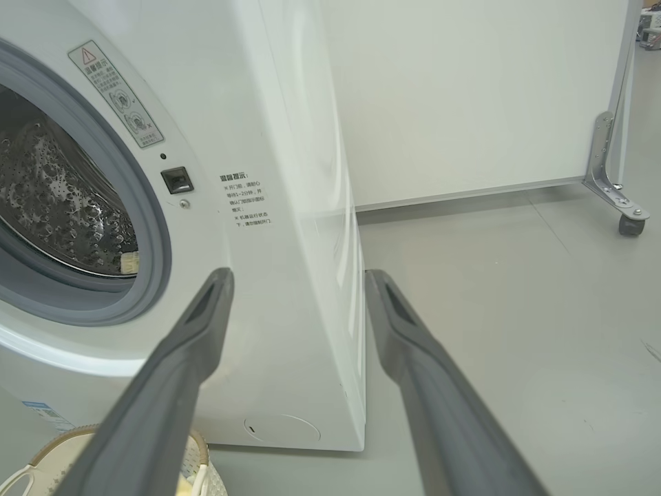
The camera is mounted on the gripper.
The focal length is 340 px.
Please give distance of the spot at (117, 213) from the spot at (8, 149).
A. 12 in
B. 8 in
B
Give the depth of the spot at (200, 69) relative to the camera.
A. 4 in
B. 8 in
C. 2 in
B
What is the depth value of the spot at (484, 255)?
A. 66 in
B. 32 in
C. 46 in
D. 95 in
B
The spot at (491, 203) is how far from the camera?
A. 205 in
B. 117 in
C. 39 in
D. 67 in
C
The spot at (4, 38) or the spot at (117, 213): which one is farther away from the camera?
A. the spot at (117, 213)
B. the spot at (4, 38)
A
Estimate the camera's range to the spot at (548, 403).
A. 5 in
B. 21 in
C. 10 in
B
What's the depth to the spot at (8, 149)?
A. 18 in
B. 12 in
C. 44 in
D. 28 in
A
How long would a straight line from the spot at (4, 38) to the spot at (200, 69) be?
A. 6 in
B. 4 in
A
